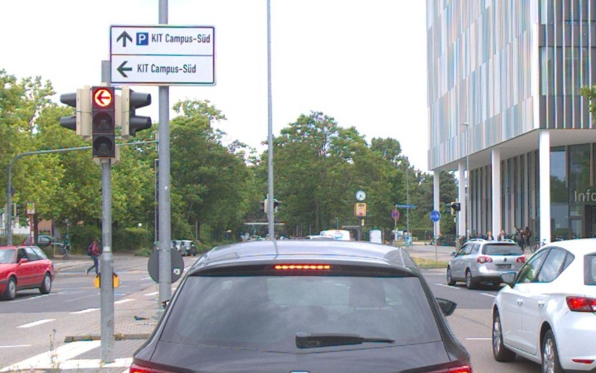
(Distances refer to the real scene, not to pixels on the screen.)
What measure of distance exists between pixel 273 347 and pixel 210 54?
40.9ft

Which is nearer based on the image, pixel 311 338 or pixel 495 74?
pixel 311 338

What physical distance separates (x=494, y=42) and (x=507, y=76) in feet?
16.5

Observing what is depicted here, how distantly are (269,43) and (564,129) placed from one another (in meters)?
31.3

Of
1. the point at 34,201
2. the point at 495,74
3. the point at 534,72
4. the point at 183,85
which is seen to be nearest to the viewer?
the point at 183,85

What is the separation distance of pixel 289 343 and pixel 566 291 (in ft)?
18.0

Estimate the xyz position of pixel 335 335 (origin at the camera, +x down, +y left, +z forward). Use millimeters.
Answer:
(592, -157, 4060)

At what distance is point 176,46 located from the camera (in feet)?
53.2

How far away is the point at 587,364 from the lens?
8075 millimetres

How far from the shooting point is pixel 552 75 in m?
66.0

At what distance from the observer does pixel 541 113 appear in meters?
65.8

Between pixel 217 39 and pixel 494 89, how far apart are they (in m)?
63.5

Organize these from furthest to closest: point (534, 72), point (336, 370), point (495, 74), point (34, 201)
point (495, 74), point (534, 72), point (34, 201), point (336, 370)

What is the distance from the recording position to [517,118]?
70.0 metres

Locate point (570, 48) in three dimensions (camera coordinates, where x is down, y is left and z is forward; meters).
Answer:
(-8.93, -18.56, 65.70)

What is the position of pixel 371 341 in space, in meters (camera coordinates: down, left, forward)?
(0.63, -0.31, 4.12)

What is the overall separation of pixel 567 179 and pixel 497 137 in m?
7.28

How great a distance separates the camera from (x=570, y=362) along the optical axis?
336 inches

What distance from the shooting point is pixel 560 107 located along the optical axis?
65880mm

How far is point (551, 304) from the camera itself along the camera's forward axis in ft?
30.7

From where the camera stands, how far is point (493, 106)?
255ft

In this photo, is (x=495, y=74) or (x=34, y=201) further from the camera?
(x=495, y=74)
